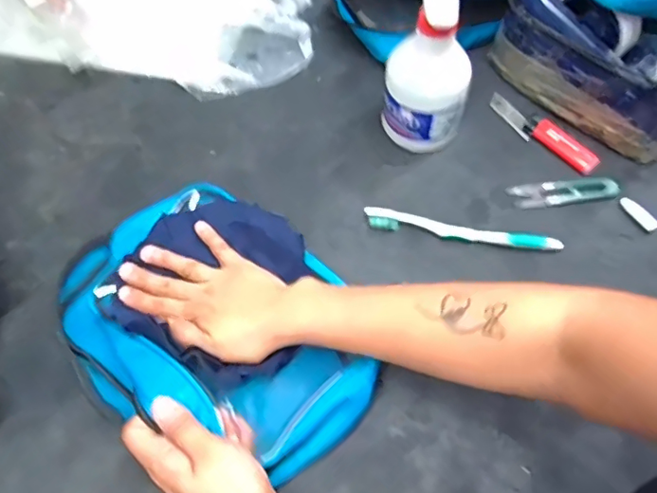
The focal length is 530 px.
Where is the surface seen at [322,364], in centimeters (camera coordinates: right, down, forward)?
(-0.4, 9.2, 42.6)

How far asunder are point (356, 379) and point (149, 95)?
1.285ft

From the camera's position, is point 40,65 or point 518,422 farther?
point 40,65

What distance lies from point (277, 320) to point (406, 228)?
0.16 metres

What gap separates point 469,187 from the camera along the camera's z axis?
51.8cm

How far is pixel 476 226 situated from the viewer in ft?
1.64

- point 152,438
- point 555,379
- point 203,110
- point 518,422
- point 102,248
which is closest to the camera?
point 555,379

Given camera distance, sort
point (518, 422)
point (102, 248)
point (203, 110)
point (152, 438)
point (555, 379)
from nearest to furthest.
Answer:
point (555, 379)
point (152, 438)
point (518, 422)
point (102, 248)
point (203, 110)

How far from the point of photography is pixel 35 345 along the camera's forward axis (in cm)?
47.3

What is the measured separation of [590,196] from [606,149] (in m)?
0.06

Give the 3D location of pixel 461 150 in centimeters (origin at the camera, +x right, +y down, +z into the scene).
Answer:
(13.6, -9.9, 53.7)

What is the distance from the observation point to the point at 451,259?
19.29 inches

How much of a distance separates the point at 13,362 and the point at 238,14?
1.388 feet

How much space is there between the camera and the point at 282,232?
481 mm

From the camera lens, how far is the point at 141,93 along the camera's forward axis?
1.929 feet

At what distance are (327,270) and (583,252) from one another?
0.24m

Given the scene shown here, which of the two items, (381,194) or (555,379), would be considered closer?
(555,379)

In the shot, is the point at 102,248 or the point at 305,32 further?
the point at 305,32

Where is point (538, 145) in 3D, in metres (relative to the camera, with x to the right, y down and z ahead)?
(0.219, -0.105, 0.542)

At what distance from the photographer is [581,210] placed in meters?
0.51

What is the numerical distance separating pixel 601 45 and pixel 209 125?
1.313 feet

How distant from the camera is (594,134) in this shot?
540mm

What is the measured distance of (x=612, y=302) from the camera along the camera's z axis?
31.2 cm
